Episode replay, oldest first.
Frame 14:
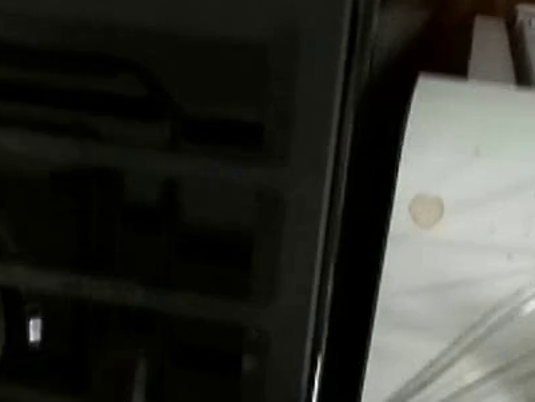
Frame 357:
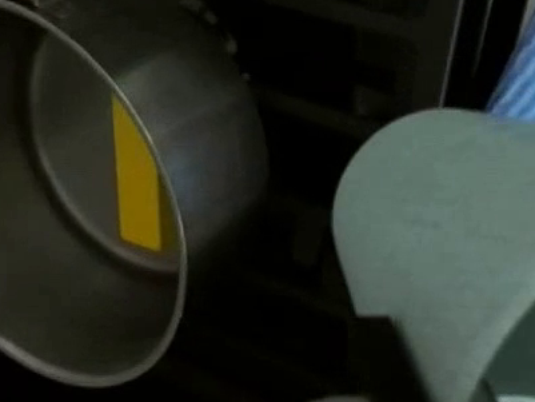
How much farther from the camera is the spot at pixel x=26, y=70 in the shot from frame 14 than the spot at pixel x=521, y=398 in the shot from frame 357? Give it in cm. 14.7 cm
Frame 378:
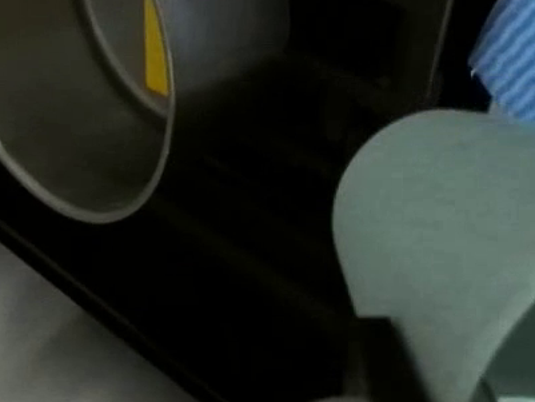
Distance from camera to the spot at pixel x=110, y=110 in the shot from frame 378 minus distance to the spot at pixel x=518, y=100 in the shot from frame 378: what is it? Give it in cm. 13.3 cm
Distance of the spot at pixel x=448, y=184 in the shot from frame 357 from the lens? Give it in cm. 18.1 cm
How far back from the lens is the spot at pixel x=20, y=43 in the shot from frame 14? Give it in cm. 35.4 cm
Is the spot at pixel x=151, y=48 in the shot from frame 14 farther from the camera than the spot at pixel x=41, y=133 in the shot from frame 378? no
